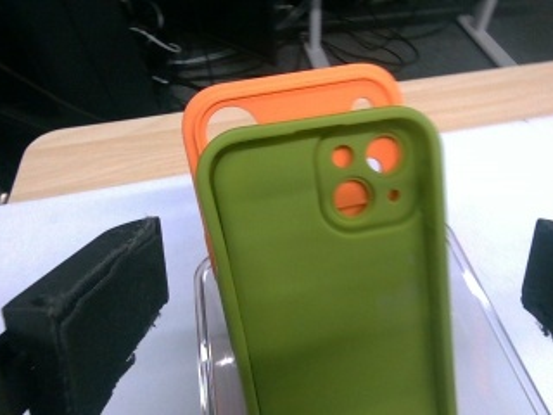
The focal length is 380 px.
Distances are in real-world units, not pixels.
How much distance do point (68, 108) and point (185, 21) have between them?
569 millimetres

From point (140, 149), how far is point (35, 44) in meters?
0.874

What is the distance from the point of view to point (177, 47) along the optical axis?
1.314m

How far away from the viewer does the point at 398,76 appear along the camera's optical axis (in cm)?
144.2

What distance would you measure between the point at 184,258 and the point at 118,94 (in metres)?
1.035

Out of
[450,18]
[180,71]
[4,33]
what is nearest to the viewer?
[4,33]

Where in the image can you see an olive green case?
[334, 286]

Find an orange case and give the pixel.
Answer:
(291,95)

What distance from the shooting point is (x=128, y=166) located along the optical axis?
0.302 meters

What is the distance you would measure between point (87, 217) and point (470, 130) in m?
0.279

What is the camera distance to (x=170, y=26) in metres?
1.327

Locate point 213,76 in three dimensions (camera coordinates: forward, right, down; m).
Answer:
(1.484, -0.241, -0.507)

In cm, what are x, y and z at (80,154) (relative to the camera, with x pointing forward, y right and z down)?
(31.1, -15.4, -4.2)

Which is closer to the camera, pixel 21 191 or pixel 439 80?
pixel 21 191

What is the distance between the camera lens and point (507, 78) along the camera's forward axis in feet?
1.121

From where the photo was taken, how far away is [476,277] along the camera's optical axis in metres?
0.205

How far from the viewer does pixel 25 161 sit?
31.0cm

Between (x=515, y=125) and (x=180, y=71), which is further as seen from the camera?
(x=180, y=71)

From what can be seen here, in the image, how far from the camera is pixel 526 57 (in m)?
1.456
